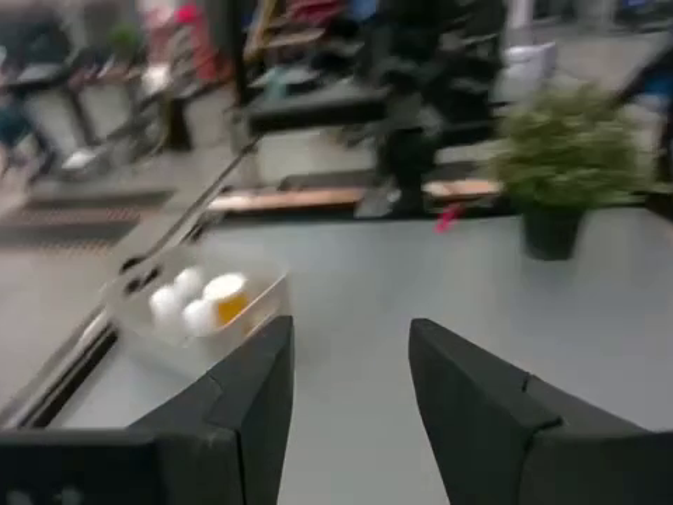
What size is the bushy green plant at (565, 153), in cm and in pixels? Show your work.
Real size ≈ 13.0 cm
Edge pixels: (565, 87), (565, 205)
Size in the image = 205 - 87 = 118 px
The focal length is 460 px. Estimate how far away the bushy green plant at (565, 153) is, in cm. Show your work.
Depth = focal length · real size / size in the image = 460 · 13.0 / 118 = 50.7 cm
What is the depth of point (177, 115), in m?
3.935
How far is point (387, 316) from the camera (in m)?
0.534
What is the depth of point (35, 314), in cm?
207.4
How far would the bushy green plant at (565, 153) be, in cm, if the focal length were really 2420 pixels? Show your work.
Depth = focal length · real size / size in the image = 2420 · 13.0 / 118 = 266.6 cm
